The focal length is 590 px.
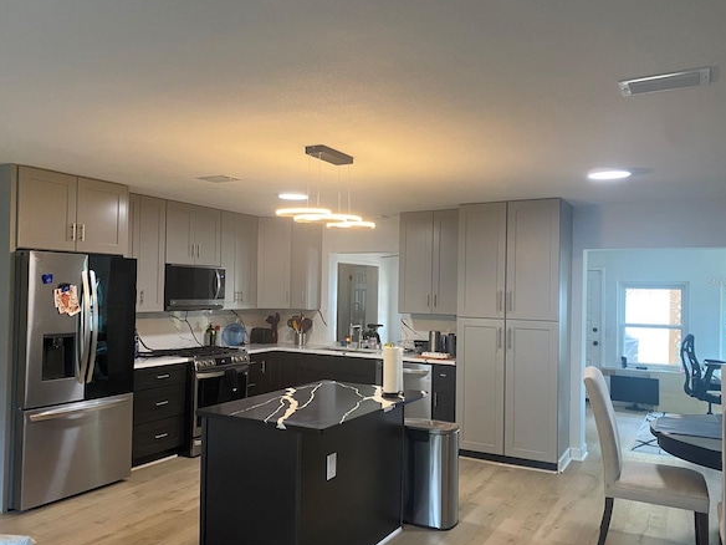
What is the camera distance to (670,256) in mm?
7924

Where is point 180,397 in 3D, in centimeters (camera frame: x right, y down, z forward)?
(-162, 111, 519)

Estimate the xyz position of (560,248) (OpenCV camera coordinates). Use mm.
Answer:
(1684, -206, 5041)

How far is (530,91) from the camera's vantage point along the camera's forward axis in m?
2.34

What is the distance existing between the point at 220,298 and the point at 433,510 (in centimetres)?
324

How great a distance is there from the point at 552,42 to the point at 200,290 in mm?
4554

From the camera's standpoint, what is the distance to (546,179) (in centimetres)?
418

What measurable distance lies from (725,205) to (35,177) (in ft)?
17.4

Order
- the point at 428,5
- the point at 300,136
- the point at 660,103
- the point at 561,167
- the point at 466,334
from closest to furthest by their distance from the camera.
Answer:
1. the point at 428,5
2. the point at 660,103
3. the point at 300,136
4. the point at 561,167
5. the point at 466,334

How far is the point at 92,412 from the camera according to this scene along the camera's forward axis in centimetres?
427

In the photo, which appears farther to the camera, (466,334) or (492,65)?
(466,334)

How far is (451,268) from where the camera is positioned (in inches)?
229

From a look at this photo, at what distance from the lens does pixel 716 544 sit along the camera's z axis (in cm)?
355

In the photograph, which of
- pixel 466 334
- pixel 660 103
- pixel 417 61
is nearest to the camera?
pixel 417 61

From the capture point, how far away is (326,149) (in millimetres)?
3300

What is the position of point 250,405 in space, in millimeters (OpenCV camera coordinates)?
(-627, 738, 3252)

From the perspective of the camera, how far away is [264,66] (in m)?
2.12

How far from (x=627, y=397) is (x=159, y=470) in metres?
6.00

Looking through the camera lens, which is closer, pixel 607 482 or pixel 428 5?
pixel 428 5

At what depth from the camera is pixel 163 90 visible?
239cm

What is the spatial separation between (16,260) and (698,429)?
4481 millimetres

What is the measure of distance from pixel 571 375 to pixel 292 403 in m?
3.22

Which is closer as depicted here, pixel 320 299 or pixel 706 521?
pixel 706 521
